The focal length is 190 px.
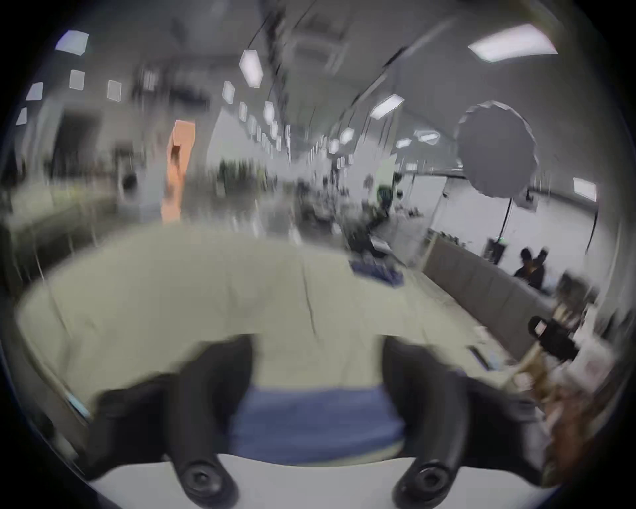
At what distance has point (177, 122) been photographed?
4.57 meters

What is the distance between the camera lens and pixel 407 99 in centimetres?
455.0

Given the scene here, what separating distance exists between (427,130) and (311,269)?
8.78 m

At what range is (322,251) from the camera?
1.18 meters

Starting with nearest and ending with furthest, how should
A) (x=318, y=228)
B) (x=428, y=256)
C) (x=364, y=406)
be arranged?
(x=364, y=406), (x=428, y=256), (x=318, y=228)

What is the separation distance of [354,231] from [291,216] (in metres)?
1.76

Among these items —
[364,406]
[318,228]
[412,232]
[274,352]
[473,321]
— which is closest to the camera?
[364,406]

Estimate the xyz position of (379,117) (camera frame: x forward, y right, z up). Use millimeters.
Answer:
(5269, 2186, 4861)

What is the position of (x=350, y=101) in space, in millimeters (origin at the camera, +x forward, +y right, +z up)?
(5737, 1305, 6088)

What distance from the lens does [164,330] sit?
29.4cm

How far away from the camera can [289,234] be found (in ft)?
9.69

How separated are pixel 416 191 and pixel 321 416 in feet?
12.85

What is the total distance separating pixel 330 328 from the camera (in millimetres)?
519

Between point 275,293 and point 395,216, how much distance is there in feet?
8.57

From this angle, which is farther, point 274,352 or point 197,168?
point 197,168

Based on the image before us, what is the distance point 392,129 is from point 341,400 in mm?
7461

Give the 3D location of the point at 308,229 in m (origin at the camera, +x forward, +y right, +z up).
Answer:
(3.608, -0.187, 0.506)

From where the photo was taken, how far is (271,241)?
3.425 feet

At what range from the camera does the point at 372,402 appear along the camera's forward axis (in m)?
0.31

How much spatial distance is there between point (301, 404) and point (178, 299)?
0.39 metres

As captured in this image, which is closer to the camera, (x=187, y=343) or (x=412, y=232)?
(x=187, y=343)

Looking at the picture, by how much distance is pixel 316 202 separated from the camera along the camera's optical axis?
4.36 m

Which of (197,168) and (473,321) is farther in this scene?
(197,168)
